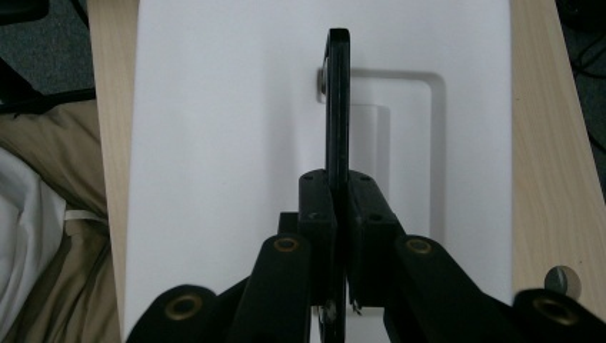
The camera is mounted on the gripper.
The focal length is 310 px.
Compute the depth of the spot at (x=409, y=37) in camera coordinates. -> Along the camera's viewing axis, the spot at (x=409, y=37) is 13.7 centimeters out.
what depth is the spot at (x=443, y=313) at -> Relative to the camera, the spot at (x=443, y=313) sits at a depth of 5.1 centimeters.
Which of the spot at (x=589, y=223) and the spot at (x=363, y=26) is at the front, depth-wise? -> Of the spot at (x=589, y=223) and the spot at (x=363, y=26), the lower depth value goes to the spot at (x=363, y=26).
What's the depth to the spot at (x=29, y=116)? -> The spot at (x=29, y=116) is at a depth of 42.6 centimeters.
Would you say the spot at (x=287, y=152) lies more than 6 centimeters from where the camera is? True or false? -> True
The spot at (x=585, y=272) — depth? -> The spot at (x=585, y=272) lies at roughly 39.1 centimeters from the camera.
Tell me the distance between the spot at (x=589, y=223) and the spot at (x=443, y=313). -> A string stretched from the spot at (x=589, y=223) to the spot at (x=443, y=313) would measure 49.4 centimeters.
